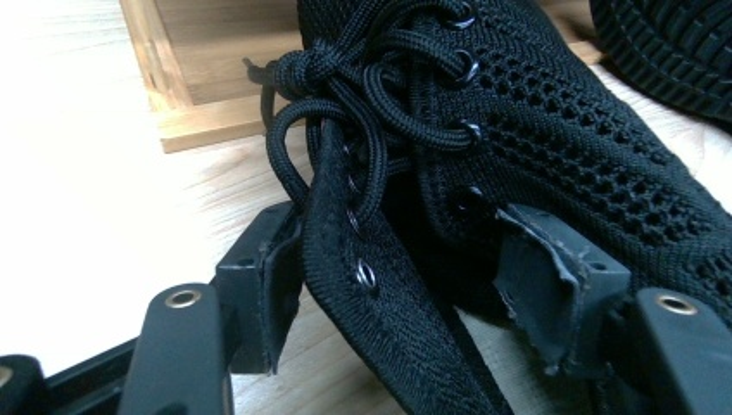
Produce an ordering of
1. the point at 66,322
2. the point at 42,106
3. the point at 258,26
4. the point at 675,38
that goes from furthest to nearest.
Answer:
1. the point at 675,38
2. the point at 258,26
3. the point at 42,106
4. the point at 66,322

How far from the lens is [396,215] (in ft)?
0.368

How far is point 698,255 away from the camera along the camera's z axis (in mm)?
85

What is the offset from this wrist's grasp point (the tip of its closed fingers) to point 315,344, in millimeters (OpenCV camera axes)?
(-30, 47, 35)

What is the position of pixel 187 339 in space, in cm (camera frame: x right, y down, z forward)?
(-2.7, 2.0, 5.7)

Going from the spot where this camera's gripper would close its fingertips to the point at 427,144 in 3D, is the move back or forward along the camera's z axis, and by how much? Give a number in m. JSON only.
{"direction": "back", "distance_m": 0.022}

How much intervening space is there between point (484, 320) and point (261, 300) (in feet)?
0.397

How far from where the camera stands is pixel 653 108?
298 millimetres

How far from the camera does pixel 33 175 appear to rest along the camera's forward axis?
0.166m

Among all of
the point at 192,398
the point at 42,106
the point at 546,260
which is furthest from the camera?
the point at 42,106

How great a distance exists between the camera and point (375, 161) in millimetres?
92

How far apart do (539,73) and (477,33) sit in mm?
18

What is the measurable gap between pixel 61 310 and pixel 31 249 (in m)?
0.031

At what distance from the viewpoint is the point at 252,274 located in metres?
0.069

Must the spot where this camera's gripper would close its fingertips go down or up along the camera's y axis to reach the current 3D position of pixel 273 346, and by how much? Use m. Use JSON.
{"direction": "down", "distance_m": 0.021}

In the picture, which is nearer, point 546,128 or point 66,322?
point 546,128

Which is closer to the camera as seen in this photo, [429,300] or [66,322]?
[429,300]

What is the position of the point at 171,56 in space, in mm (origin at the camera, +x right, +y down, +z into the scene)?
(-113, -88, 216)

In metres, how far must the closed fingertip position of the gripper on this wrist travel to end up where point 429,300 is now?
0.027

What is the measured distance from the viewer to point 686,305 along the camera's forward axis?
0.201 feet

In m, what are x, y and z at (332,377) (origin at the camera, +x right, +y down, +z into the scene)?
(-0.013, 0.065, 0.143)

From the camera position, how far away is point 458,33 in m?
0.092

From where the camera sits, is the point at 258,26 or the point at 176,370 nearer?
the point at 176,370

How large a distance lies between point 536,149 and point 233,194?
0.139 metres

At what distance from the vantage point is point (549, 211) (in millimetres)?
94

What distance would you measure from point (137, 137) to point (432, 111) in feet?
0.538

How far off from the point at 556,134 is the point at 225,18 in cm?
24.7
